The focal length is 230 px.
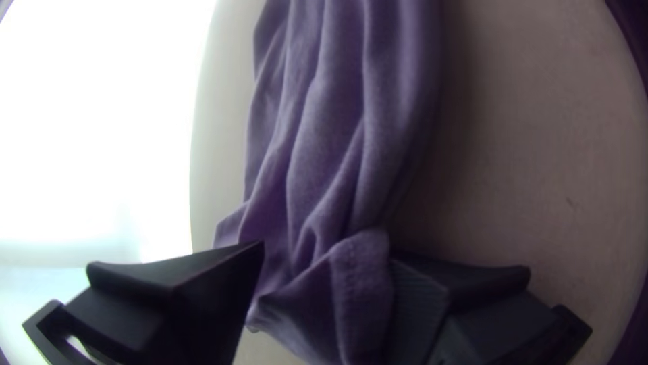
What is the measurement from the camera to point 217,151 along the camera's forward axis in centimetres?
24.2

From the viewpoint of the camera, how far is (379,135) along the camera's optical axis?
7.9 cm

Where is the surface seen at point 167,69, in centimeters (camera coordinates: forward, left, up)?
(45.7, 35.4, 29.8)

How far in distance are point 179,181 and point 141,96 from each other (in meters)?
0.24

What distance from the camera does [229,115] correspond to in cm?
22.0

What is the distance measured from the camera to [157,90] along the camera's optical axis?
17.91 inches

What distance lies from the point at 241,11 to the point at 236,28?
0.03 metres

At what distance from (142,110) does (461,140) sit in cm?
61.5

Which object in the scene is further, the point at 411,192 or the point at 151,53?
the point at 151,53

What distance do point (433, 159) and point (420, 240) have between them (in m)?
0.03

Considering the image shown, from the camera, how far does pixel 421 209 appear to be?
8.5cm

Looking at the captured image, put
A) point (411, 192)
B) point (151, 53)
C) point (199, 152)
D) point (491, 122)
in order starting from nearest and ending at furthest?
point (491, 122) < point (411, 192) < point (199, 152) < point (151, 53)

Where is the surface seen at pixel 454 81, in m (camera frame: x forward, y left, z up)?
(0.070, -0.057, 0.041)

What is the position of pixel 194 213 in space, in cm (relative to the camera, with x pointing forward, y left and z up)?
(33.3, 17.7, -4.1)

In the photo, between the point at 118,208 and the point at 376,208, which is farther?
the point at 118,208

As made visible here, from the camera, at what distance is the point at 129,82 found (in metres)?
0.41

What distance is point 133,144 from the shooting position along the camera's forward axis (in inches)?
17.39

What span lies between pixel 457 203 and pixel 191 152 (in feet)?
1.19

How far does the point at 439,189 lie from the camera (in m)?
0.08

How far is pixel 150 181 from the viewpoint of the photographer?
1.567 ft

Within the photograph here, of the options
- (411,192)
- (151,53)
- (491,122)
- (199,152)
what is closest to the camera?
(491,122)

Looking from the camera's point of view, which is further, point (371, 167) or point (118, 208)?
point (118, 208)

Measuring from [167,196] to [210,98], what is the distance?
35.2cm
